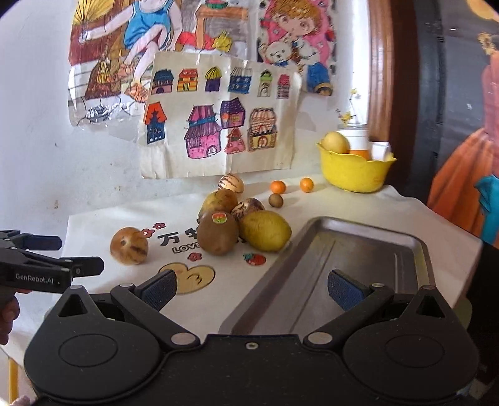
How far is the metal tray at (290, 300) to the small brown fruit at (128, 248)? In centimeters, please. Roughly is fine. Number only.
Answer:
20
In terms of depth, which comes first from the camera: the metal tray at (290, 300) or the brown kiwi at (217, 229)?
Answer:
metal tray
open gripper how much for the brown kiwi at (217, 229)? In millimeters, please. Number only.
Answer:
54
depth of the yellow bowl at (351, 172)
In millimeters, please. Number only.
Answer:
490
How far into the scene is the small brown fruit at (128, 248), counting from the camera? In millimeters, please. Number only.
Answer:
253
